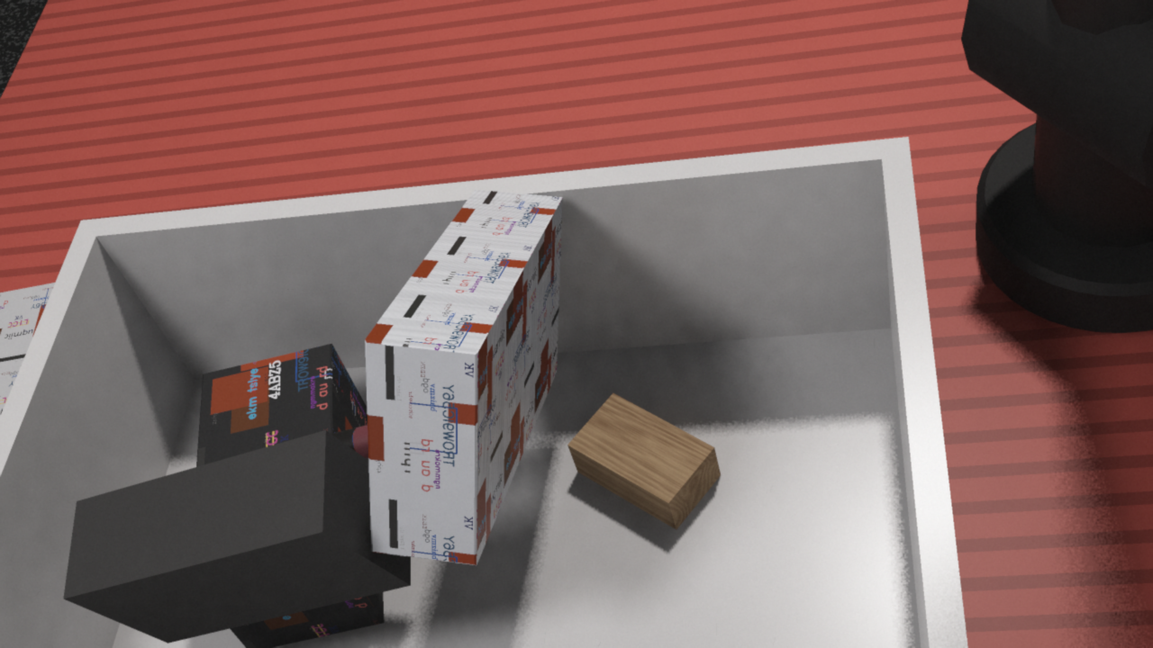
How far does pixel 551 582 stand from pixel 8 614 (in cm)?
23.4

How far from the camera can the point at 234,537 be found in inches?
19.86

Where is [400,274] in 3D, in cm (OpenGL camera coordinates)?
(-8.7, 2.4, -67.7)

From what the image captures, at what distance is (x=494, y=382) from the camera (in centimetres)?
51.0

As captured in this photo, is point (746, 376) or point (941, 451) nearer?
point (941, 451)

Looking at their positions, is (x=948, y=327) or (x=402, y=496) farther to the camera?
(x=948, y=327)

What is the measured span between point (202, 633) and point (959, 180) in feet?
1.472

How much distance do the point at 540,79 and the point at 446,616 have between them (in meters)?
0.374

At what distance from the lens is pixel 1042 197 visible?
2.155 feet

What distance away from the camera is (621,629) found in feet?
1.992

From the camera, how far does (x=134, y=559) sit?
20.47 inches

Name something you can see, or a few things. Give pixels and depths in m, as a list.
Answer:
- box [462, 376]: 0.478 m

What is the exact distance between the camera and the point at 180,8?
3.291 feet

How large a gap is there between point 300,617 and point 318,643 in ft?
0.069

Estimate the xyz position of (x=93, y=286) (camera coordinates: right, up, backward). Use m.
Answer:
(-0.234, 0.018, -0.665)

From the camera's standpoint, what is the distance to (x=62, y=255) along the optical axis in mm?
854

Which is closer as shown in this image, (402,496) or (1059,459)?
(402,496)

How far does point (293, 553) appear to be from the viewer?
50.4 cm
